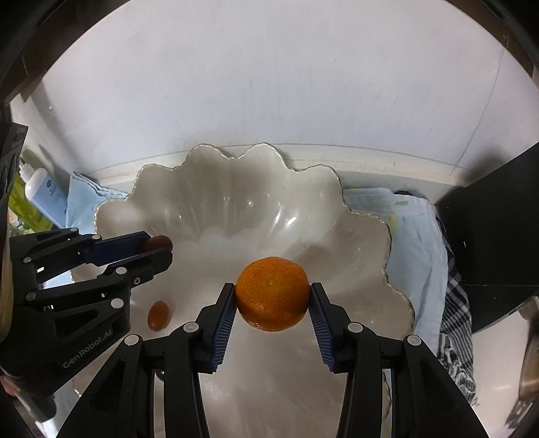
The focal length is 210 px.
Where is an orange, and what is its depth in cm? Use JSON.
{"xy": [272, 292], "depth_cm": 10.0}
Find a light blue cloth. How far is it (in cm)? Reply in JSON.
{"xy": [414, 236], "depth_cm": 16.3}
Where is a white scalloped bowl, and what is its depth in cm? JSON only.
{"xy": [235, 202], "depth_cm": 19.5}
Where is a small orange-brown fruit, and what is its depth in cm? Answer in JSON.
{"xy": [158, 314], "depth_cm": 15.3}
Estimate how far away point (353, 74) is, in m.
0.12
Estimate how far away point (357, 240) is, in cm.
13.9
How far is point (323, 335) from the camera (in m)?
0.08
